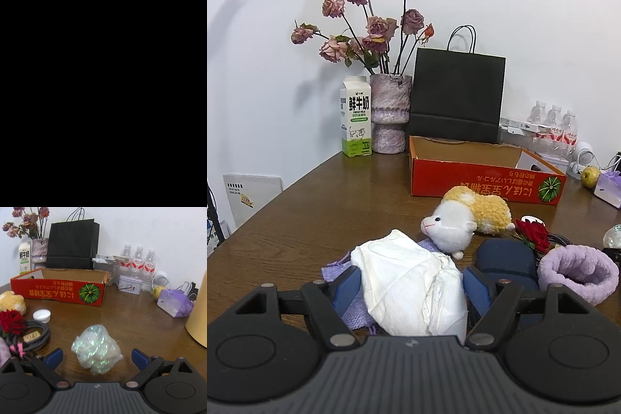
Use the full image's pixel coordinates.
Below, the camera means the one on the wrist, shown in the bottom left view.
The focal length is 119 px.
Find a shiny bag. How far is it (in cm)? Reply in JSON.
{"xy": [97, 349], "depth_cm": 13.2}
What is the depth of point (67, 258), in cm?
50.6
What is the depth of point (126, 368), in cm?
16.9
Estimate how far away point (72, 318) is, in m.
0.271
